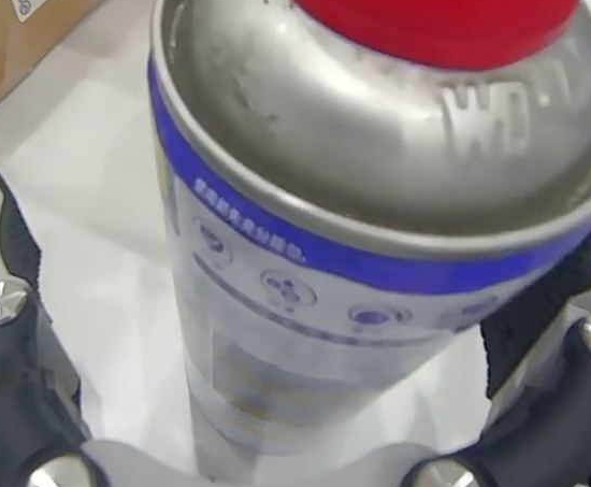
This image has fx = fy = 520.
Camera-to-spot at (18, 31) range?
A: 10.4 cm
B: 22.7 cm
C: 4.8 cm
B
How far away does the spot at (95, 212) sit from the point where this was shot?
A: 11.8 cm
B: 22.0 cm
C: 6.4 cm
B
Is the spot at (75, 189) in front of the spot at (132, 434), as seen from the camera?
A: Yes
B: No
B
How far into the scene is the spot at (72, 306), counting from the camera?
A: 34.5 cm
B: 20.1 cm
B
What's the length of the vector from the spot at (18, 31) to the spot at (146, 383)?
A: 32.5 cm
B: 17.3 cm
C: 9.2 cm
B
